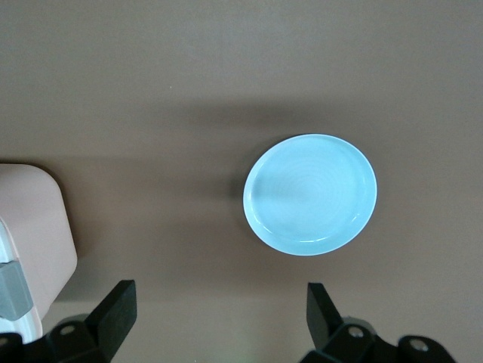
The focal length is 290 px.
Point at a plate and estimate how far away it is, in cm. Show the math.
Location: (311, 189)
Edge pixels: (244, 194), (376, 194)
Span in pixels = 376 - 244 = 132 px
Actual span: about 18.2 cm
Distance = focal length * actual span / span in pixels = 290 * 18.2 / 132 = 40.0 cm
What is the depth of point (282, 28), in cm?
34.4
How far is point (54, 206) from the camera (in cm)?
39.4
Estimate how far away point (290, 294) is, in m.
0.487
